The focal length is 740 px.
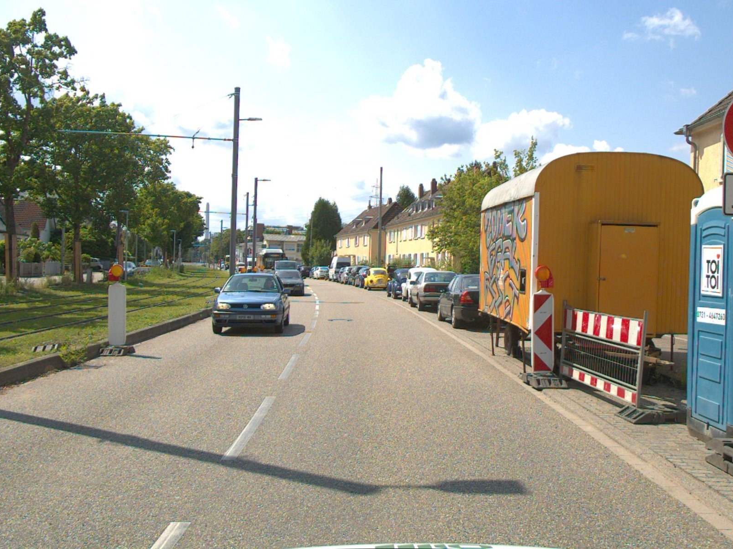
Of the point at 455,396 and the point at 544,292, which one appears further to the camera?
the point at 544,292

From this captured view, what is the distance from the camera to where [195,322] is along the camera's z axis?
2084 cm

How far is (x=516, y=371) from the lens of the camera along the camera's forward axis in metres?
11.2

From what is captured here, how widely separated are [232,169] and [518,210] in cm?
2863

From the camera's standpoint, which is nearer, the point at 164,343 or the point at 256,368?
the point at 256,368

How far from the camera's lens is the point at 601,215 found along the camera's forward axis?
33.4 feet

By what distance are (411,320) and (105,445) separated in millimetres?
15885

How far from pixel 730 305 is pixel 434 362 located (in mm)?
6359

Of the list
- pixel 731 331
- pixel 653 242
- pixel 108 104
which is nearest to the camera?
pixel 731 331

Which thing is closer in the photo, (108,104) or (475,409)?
(475,409)

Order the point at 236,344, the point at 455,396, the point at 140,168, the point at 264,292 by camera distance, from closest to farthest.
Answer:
the point at 455,396, the point at 236,344, the point at 264,292, the point at 140,168

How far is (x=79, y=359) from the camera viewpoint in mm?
11930

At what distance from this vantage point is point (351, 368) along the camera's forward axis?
11.4 m

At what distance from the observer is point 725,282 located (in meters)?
6.21

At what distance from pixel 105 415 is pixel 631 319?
5.67 m

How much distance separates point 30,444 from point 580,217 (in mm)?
7245

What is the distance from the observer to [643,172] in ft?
33.3

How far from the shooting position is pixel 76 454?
6178 millimetres

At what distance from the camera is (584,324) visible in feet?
31.5

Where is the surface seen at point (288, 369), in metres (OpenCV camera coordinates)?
(-1.17, 1.37, 11.27)

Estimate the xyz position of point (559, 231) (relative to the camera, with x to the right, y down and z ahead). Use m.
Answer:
(2.68, -0.57, 10.17)

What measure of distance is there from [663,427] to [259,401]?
174 inches

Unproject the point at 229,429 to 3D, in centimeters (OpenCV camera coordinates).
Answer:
(-131, 141, 713)
